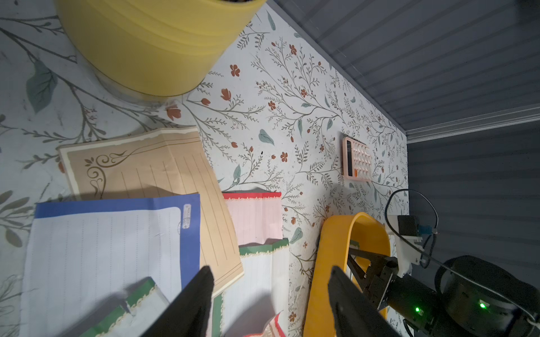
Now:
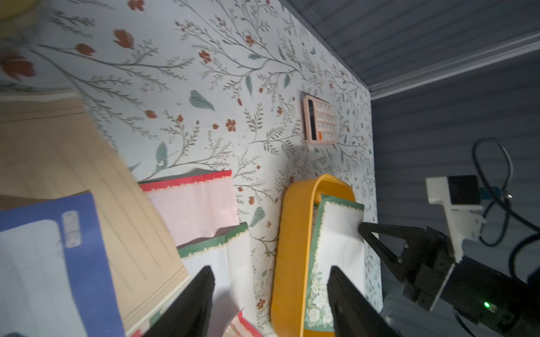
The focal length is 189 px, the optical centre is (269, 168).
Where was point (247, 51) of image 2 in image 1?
[301, 101]
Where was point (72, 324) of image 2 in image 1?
[176, 282]
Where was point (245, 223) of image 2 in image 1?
[286, 239]
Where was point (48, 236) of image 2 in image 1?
[175, 217]
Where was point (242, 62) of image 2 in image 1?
[296, 109]
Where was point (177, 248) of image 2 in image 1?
[239, 246]
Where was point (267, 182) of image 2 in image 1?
[307, 207]
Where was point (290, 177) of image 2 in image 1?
[326, 206]
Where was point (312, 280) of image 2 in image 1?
hidden
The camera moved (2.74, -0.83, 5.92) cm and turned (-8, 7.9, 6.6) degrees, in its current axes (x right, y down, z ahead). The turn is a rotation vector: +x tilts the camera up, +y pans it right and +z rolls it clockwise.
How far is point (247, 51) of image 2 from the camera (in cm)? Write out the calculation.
Same point in image 1: (301, 101)
Lens distortion: small, but non-square pixels can throw off triangulation
Estimated depth ≈ 27.6 cm
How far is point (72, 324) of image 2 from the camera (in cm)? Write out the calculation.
Same point in image 1: (176, 282)
Lens distortion: small, but non-square pixels can throw off triangulation
Estimated depth ≈ 12.9 cm
